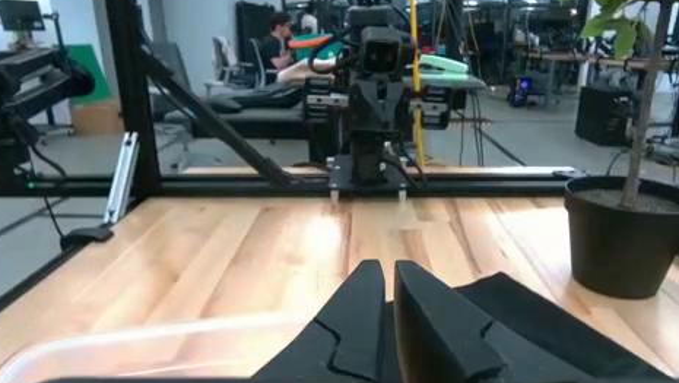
closer to camera (point (146, 307) vs point (492, 208)): point (146, 307)
measured depth of point (35, 380): 35.9 centimeters
point (559, 34) to point (618, 275) straight line: 495.6 centimeters
viewer distance to point (59, 258): 55.5 centimeters
measured distance point (146, 307) to point (59, 258): 17.7 centimeters
point (559, 34) camera distance: 470.8 centimeters
Euclidean distance point (492, 208) to point (35, 380): 60.1 centimeters
